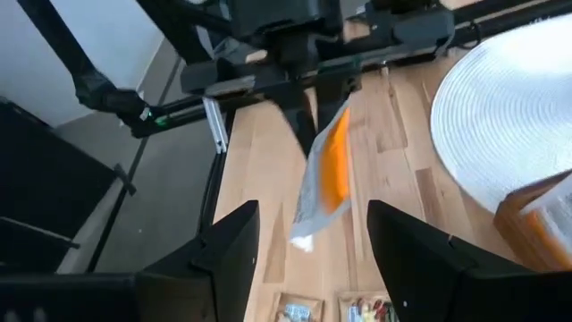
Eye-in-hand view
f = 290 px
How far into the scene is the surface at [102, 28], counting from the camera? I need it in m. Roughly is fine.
It's roughly 2.59 metres from the lens.
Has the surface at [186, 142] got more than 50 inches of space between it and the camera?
yes
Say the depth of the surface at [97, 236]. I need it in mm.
1914 millimetres from the camera.
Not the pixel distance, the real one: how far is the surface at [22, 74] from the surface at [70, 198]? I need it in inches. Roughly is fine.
It's about 62 inches.
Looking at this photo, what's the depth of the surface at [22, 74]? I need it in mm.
About 2554 millimetres.
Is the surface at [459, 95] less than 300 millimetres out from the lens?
no
